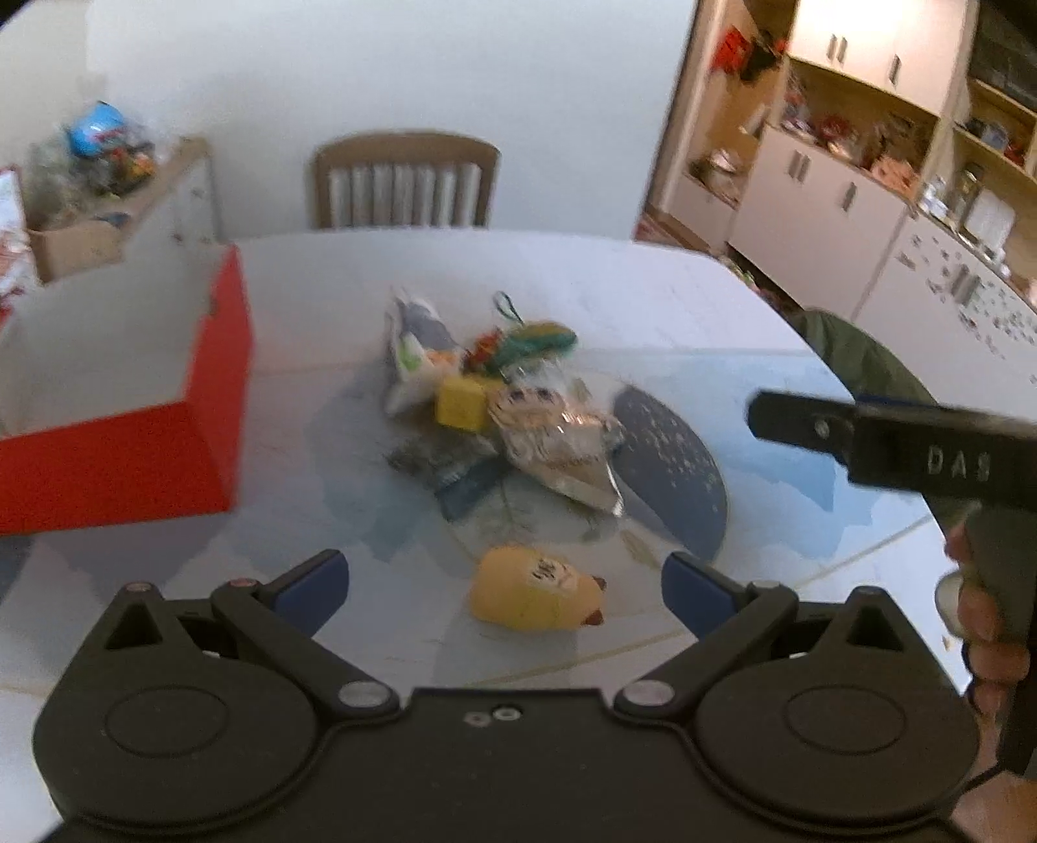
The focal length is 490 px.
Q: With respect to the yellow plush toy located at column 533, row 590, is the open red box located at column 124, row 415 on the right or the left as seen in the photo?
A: left
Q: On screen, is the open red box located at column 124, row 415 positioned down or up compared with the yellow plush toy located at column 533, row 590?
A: up
